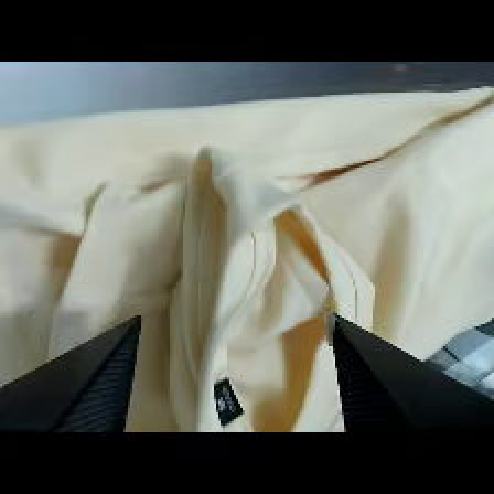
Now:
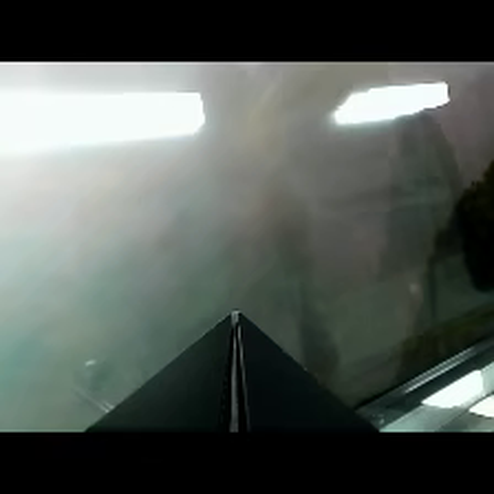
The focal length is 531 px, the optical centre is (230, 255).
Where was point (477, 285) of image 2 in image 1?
out of view
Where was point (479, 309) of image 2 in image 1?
out of view
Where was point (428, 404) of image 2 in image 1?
out of view
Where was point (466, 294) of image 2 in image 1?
out of view
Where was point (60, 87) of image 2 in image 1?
out of view
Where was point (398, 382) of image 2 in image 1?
out of view
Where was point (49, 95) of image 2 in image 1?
out of view
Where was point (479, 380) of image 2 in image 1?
out of view
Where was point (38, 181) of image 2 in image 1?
out of view
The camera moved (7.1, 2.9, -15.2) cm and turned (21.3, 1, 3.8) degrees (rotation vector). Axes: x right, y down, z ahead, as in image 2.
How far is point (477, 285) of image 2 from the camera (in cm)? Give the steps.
Same point in image 1: out of view, so can't triangulate
Estimated depth ≈ 64.9 cm
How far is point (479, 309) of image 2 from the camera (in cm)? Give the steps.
Same point in image 1: out of view, so can't triangulate
Estimated depth ≈ 65.3 cm
